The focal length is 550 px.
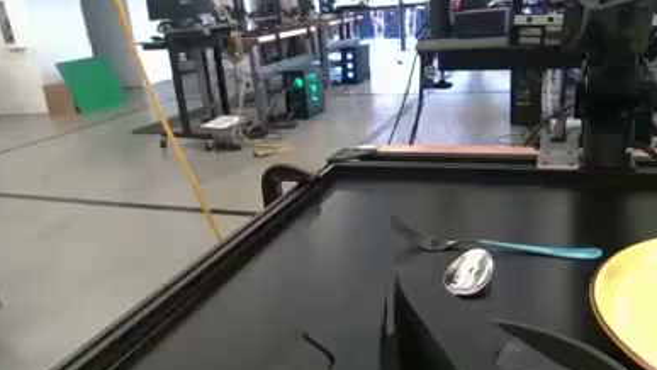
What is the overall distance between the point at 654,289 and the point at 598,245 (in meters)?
0.11

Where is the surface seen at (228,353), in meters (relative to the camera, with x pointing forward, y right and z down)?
(0.419, -0.077, 0.129)

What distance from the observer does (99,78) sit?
6028mm

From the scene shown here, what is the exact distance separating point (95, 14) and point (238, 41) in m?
2.62

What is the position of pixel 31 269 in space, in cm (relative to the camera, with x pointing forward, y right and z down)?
(262.6, -141.7, 40.2)

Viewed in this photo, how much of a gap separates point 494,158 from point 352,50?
16.243 ft

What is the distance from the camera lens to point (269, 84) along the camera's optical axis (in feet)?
16.64

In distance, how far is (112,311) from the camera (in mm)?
2166

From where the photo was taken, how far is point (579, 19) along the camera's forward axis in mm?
484

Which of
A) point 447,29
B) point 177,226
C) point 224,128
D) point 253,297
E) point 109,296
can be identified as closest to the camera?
point 253,297

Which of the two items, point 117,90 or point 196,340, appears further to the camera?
point 117,90

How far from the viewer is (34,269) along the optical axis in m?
2.62

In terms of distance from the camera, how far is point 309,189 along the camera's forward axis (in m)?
0.73

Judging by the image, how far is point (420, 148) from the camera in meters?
0.84

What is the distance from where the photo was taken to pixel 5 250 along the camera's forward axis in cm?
286.5

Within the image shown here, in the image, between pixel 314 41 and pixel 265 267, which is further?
pixel 314 41

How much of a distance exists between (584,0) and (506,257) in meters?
0.24

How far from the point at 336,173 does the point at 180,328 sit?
1.262 ft

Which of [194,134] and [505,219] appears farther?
[194,134]

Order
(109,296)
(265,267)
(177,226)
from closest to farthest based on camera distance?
1. (265,267)
2. (109,296)
3. (177,226)

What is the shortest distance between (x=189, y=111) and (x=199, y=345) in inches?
186.49

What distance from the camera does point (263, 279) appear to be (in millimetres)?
532

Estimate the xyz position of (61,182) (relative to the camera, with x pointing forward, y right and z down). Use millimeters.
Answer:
(3985, -1919, -17)
